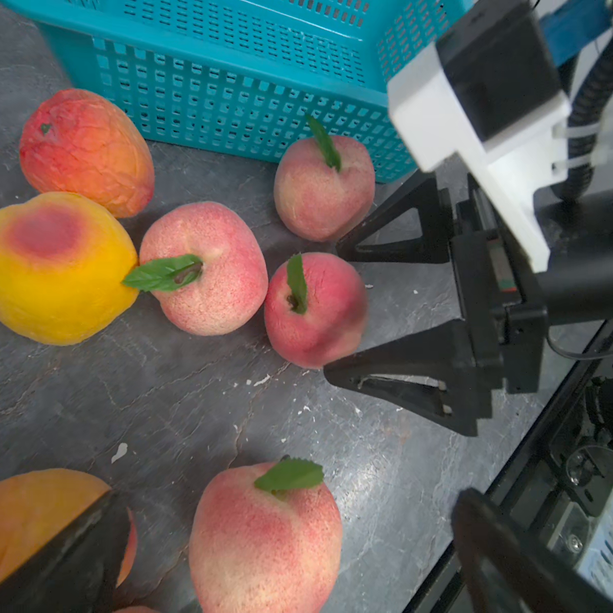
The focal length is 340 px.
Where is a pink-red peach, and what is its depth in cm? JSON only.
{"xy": [324, 201], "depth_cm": 24.6}
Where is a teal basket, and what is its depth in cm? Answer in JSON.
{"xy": [197, 86], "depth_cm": 22.4}
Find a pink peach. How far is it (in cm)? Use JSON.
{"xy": [201, 228], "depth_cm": 19.5}
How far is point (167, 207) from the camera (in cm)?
27.0
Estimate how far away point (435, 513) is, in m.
0.26
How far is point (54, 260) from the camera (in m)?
0.17
